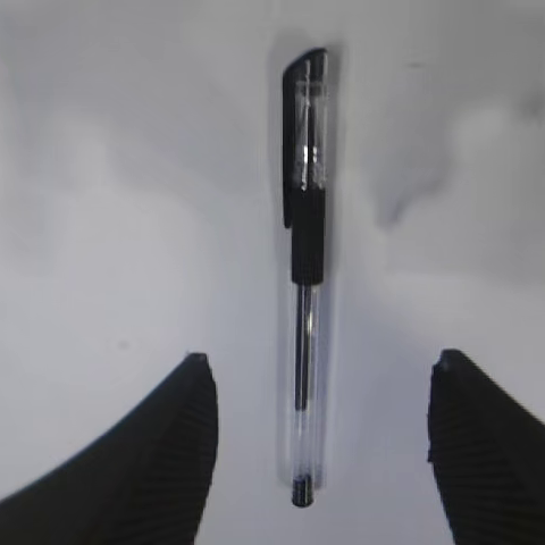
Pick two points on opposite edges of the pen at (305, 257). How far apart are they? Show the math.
Actual span ≈ 15.3 cm
Edges: (305, 53), (305, 505)
Span in the image = 505 − 53 = 452 px
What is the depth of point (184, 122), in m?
0.166
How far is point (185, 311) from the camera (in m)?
0.184
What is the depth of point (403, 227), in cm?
17.4
